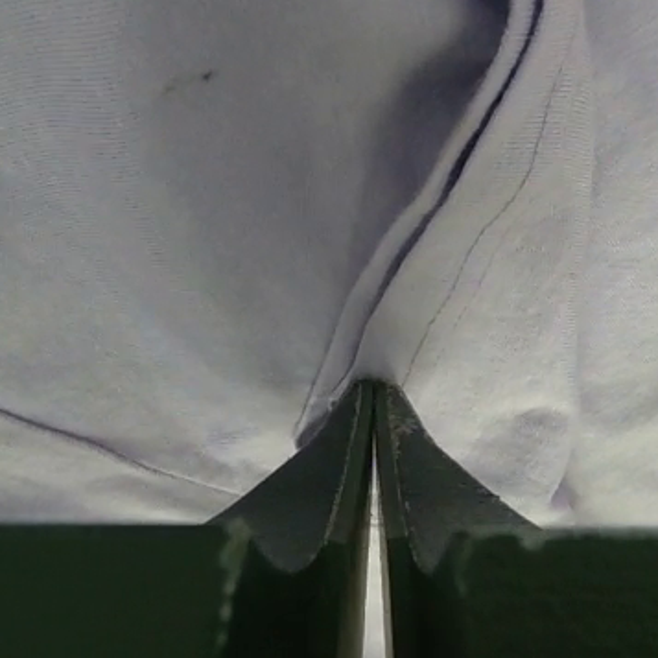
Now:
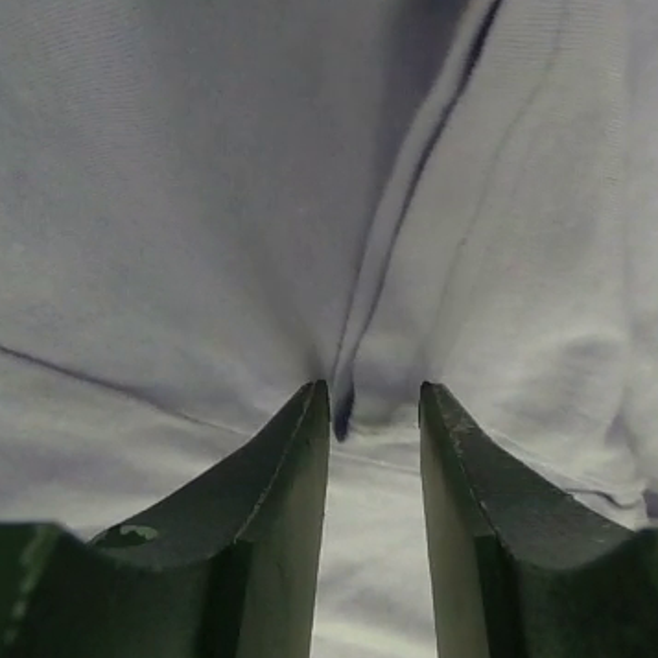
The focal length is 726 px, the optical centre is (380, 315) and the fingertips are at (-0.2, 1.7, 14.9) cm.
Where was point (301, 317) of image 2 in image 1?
[268, 381]
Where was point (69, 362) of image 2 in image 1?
[33, 412]
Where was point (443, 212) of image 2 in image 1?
[415, 297]
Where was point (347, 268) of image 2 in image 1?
[318, 341]
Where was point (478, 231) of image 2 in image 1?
[446, 311]
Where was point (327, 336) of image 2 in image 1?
[292, 398]
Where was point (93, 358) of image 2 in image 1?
[57, 409]
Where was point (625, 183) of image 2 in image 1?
[584, 275]
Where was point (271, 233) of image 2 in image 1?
[246, 307]
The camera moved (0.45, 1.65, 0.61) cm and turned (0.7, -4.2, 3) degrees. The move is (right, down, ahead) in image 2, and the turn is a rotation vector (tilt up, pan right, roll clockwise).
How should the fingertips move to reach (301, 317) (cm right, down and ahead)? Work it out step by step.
Same point in image 1: (268, 381)
Lens distortion: small
With the camera's turn undone = (268, 381) rotated by (-0.7, 4.2, -3) degrees = (326, 394)
Disparity in y = 394 - 317 = 77 px
Pixels from centre = 394 - 315 = 79 px
Depth = (focal length * move down - pixels from centre * move ahead) / disparity = (726 * 1.65 - 79 * 0.61) / 77 = (1197.9 - 48.19) / 77 = 1149.71 / 77 = 14.9 cm
Right of the camera = (x - centre x) * depth / focal length = (301 - 380) * 14.9 / 726 = -1.6 cm
Down from the camera = (y - centre y) * depth / focal length = (317 - 315) * 14.9 / 726 = 0.0 cm
From the fingertips = (right, down, depth) - fingertips = (-1.6, 0.0, 14.9) - (-0.2, 1.7, 14.9) = (-1.4, -1.7, 0.0) cm
Would closing now pinch that exact spot? maybe
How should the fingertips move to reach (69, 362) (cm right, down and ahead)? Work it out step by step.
Same point in image 1: (33, 412)
Lens distortion: small
With the camera's turn undone = (33, 412) rotated by (-0.7, 4.2, -3) degrees = (101, 434)
Disparity in y = 434 - 362 = 72 px
Pixels from centre = 434 - 315 = 119 px
Depth = (focal length * move down - pixels from centre * move ahead) / disparity = (726 * 1.65 - 119 * 0.61) / 72 = (1197.9 - 72.59) / 72 = 1125.31 / 72 = 15.6 cm
Right of the camera = (x - centre x) * depth / focal length = (69 - 380) * 15.6 / 726 = -6.7 cm
Down from the camera = (y - centre y) * depth / focal length = (362 - 315) * 15.6 / 726 = 1.0 cm
From the fingertips = (right, down, depth) - fingertips = (-6.7, 1.0, 15.6) - (-0.2, 1.7, 14.9) = (-6.5, -0.7, 0.7) cm
Would closing now pinch that exact spot? no
